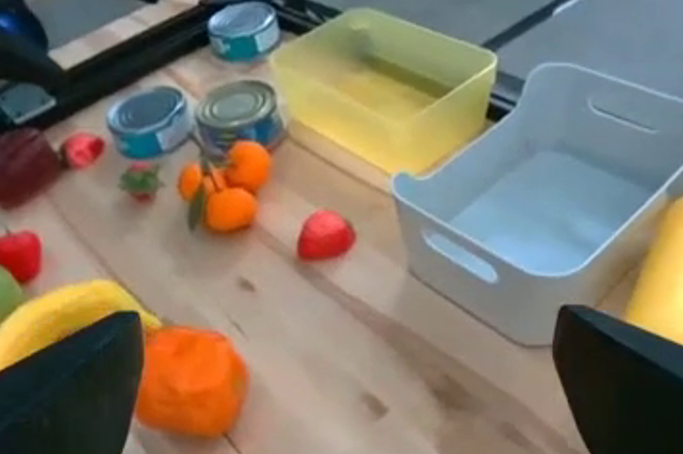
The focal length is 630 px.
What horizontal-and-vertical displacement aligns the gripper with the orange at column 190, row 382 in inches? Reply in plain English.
Needs 3.0 inches to the left and 5.8 inches down to point at the orange at column 190, row 382.
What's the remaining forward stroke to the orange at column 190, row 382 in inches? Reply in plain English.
Close to 8.3 inches.
